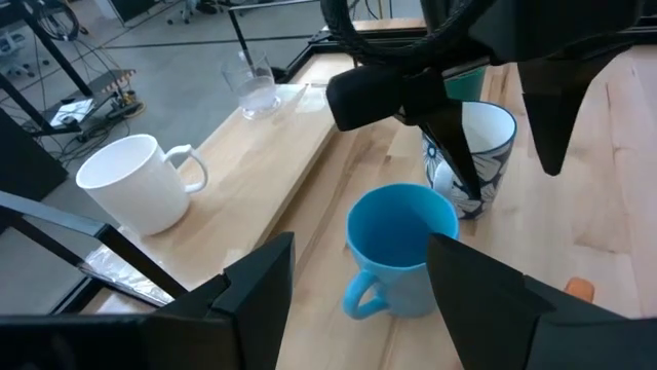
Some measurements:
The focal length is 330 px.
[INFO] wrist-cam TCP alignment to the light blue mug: right by 0.059 meters and down by 0.115 meters
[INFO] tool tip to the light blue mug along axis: 0.199 meters
